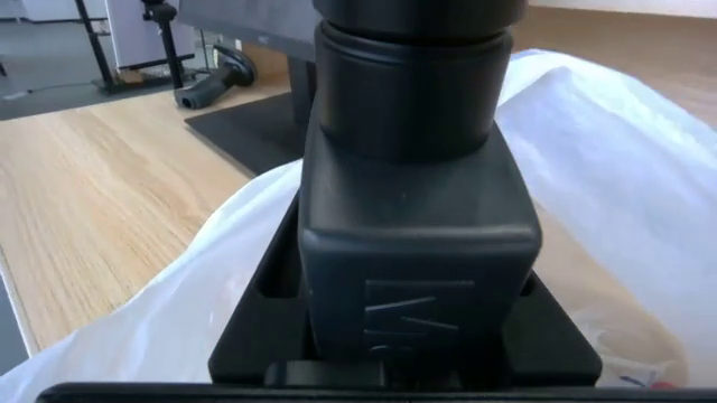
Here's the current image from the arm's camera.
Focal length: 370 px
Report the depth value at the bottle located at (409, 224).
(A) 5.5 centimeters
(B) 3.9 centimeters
A
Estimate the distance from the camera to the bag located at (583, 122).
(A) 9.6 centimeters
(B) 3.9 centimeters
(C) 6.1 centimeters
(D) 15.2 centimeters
D
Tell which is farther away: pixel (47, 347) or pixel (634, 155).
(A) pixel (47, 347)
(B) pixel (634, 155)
A
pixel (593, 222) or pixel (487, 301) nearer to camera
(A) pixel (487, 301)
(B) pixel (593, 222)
A
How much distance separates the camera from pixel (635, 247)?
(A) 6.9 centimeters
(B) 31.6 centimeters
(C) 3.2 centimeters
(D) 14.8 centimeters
D
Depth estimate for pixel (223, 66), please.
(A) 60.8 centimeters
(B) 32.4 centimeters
A
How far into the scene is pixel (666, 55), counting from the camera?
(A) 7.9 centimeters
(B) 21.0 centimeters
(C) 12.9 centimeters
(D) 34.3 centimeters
D
